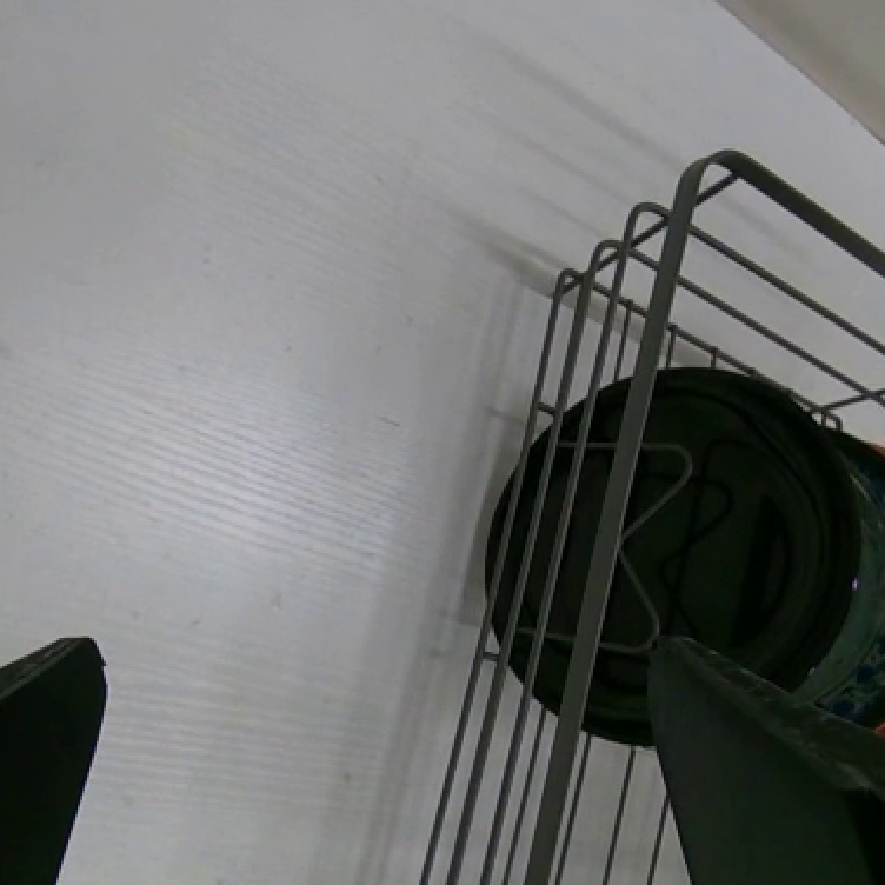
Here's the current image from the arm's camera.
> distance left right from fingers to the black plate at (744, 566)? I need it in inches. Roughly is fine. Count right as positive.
+5
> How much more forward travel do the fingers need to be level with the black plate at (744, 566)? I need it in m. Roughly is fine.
0.13
